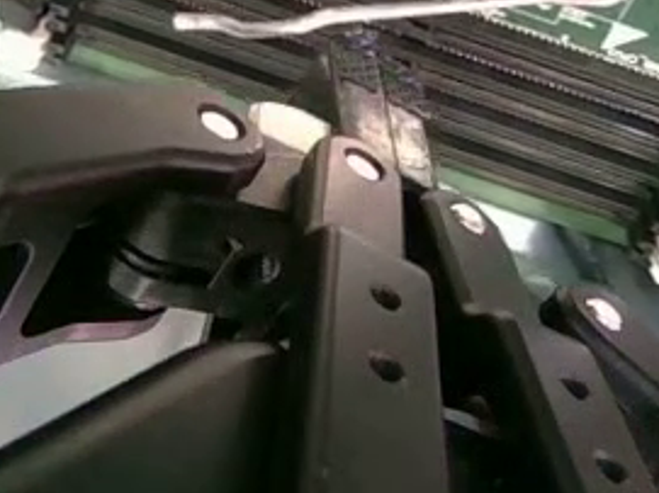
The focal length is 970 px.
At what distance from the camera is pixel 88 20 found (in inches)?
7.96

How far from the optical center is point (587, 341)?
115mm

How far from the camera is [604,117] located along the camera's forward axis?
20.3 centimetres

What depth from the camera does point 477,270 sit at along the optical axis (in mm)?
114

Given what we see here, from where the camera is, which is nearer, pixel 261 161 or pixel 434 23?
pixel 261 161

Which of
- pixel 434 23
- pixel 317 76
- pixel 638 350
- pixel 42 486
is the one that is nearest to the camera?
pixel 42 486

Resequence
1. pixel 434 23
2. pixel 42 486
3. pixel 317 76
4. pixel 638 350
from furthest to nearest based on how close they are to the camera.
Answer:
pixel 434 23
pixel 317 76
pixel 638 350
pixel 42 486

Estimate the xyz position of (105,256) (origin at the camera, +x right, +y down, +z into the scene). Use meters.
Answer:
(-0.025, 0.001, 0.107)

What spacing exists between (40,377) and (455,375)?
89 millimetres

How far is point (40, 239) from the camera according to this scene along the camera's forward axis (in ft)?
0.306

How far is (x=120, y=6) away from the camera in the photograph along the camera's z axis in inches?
7.86

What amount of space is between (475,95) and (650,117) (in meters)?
0.036

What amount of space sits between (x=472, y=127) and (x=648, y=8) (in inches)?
1.74

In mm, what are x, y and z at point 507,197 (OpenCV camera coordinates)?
(41, -11, 224)

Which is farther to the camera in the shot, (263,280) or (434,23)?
(434,23)

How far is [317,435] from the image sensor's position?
7.2 cm

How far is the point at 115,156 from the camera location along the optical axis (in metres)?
0.096

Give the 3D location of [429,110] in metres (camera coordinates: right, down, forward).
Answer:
(0.021, -0.030, 0.209)

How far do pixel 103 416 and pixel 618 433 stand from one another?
4.8cm

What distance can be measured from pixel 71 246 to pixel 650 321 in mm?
153

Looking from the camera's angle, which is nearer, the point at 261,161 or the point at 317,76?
the point at 261,161

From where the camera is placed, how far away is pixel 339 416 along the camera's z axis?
75 millimetres

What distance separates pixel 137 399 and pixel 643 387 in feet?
0.197
